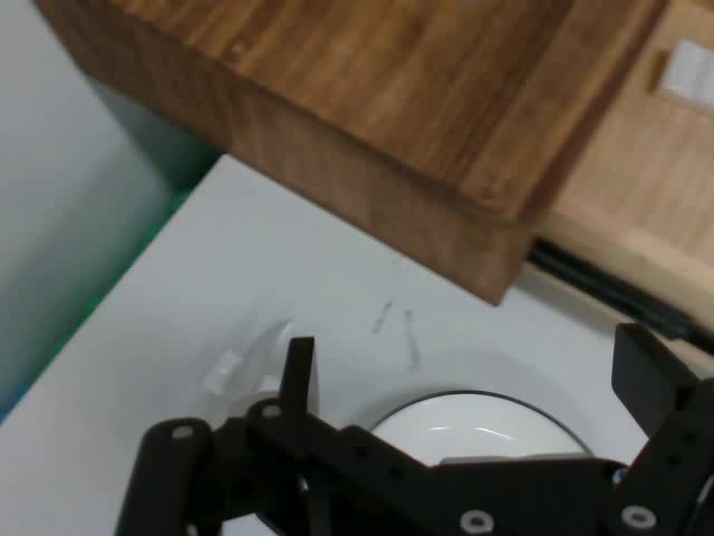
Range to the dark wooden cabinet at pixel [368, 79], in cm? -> Somewhere near 39.6 cm.
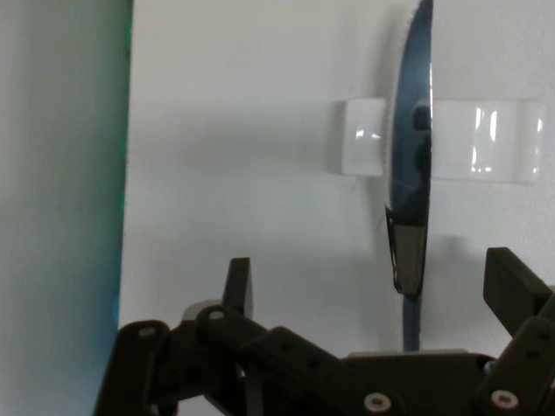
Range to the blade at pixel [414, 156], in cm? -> Somewhere near 20.4 cm.
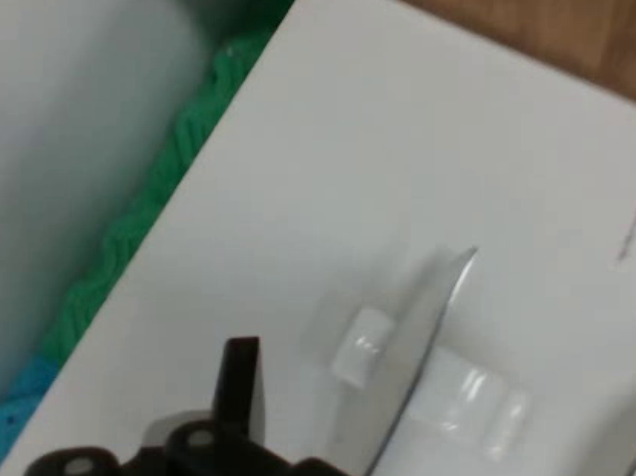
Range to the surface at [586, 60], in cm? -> Somewhere near 37.8 cm.
